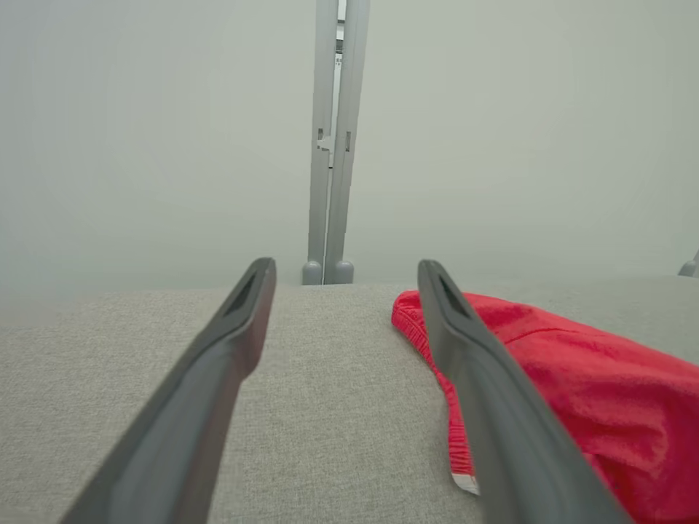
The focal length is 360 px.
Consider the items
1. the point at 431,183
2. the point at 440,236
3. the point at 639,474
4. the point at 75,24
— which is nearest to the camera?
the point at 639,474

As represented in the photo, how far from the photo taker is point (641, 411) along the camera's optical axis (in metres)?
0.193

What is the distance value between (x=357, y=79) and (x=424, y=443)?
0.548 m

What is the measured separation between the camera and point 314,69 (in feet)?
1.852

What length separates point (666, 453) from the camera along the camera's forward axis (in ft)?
0.605

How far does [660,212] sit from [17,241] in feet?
4.471

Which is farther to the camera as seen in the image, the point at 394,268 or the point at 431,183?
the point at 394,268

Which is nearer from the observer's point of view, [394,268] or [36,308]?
[36,308]

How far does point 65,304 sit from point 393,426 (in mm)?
356

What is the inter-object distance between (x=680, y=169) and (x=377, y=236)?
709mm

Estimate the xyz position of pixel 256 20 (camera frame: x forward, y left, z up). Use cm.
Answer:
(51.5, 14.1, 37.0)

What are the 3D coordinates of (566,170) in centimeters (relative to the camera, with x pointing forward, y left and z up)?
(74.1, -44.9, 19.1)

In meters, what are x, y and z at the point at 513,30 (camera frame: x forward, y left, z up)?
(0.591, -0.280, 0.395)

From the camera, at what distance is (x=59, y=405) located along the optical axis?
246 millimetres

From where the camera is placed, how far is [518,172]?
722mm

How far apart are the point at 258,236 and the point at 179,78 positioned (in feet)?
0.973

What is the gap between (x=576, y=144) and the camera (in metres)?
0.716

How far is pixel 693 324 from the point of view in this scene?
42.6 centimetres

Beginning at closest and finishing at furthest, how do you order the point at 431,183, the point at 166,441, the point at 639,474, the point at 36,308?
the point at 166,441, the point at 639,474, the point at 36,308, the point at 431,183

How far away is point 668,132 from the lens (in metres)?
0.742

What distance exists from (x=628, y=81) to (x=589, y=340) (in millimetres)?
708

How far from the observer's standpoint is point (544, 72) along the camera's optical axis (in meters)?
0.634
